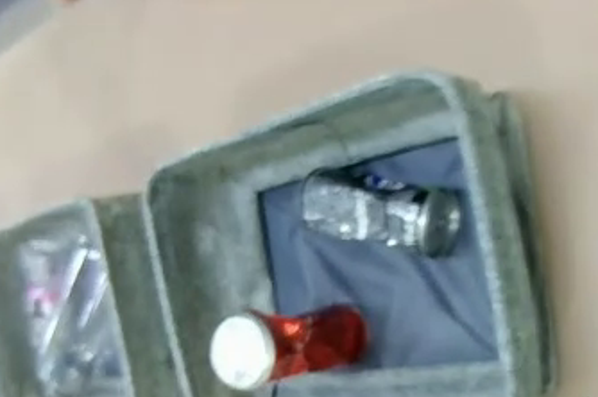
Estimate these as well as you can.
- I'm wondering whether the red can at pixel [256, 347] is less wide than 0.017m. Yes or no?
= no
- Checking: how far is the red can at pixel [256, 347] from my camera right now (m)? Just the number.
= 0.417
